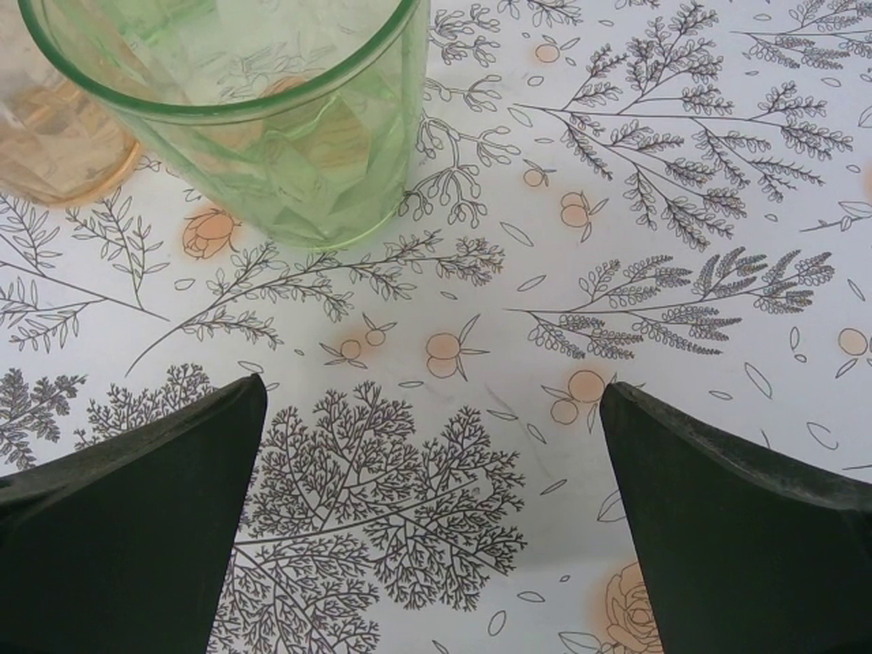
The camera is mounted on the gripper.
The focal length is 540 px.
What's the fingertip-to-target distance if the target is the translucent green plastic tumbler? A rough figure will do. Roughly 3 inches.
